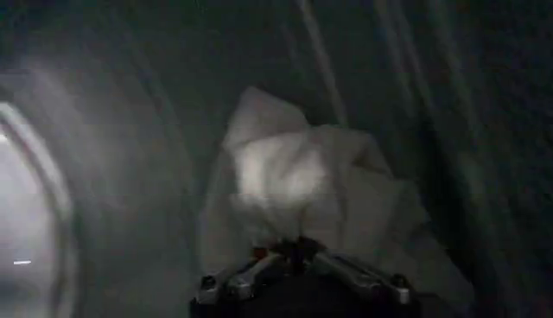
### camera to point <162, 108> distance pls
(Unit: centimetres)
23.3 cm

